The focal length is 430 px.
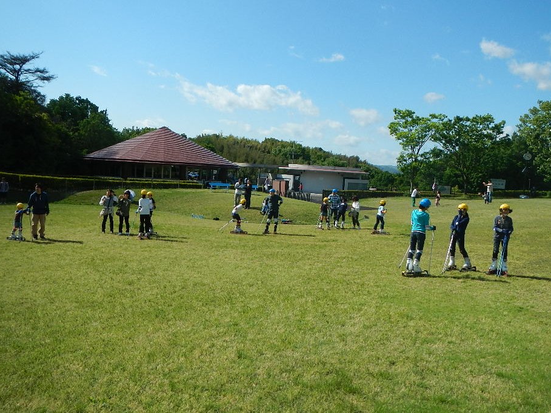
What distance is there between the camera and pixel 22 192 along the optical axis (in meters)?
32.7

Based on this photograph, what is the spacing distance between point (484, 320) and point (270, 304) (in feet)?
12.7

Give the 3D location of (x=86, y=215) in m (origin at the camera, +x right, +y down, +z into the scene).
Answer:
(-10.47, 0.49, 23.86)

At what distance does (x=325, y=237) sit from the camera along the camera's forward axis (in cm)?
1834

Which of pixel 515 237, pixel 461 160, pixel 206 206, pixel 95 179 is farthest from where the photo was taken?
pixel 461 160

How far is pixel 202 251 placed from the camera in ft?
45.4

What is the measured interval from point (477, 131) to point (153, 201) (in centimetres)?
4427

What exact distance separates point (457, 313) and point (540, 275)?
5140 millimetres

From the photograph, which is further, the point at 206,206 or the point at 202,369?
the point at 206,206

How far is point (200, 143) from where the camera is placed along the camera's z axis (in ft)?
258

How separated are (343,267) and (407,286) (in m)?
2.28

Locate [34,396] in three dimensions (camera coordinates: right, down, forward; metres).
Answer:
(-2.72, 2.16, 4.89)

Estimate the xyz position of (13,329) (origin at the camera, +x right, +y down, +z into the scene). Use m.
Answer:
(-4.08, 1.91, 6.75)

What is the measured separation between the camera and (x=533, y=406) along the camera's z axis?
474 centimetres

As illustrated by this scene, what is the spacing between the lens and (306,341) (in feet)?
21.2

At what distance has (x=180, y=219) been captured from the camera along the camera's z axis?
78.6ft

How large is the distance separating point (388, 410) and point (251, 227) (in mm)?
16400

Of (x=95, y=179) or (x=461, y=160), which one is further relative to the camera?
(x=461, y=160)

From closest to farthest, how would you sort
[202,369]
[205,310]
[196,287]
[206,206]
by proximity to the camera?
[202,369], [205,310], [196,287], [206,206]

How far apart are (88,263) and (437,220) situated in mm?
20714

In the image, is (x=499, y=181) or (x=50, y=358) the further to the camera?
(x=499, y=181)

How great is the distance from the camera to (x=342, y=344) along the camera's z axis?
638 cm

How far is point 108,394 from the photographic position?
16.3 ft
